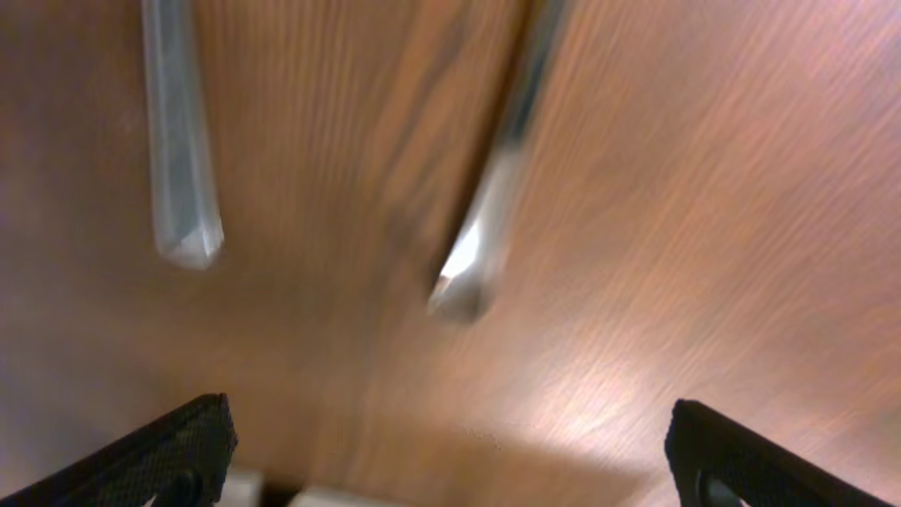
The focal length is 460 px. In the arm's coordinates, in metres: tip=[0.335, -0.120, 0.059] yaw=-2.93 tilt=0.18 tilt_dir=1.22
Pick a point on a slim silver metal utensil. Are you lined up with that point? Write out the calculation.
Slim silver metal utensil: at (473, 265)
Where the gripper would land: (467, 244)
Offset right in the image ≈ 0.002 m
Offset up in the image ≈ -0.009 m
Image right, in the arm's axes = (cos(yaw), sin(yaw)) = (cos(-2.93), sin(-2.93)) = (-0.978, -0.210)
Image up, in the arm's axes = (-sin(yaw), cos(yaw)) = (0.210, -0.978)
Move = offset right × image right + offset up × image up = 0.002 × (-0.978, -0.210) + (-0.009) × (0.210, -0.978) = (-0.004, 0.008) m
Target = tip + move = (0.335, -0.120) + (-0.004, 0.008) = (0.331, -0.112) m
Length of the move = √((-0.004)² + 0.008²) = 0.009 m
Lined up (within 0.02 m)? 0.009 < 0.02, so yes
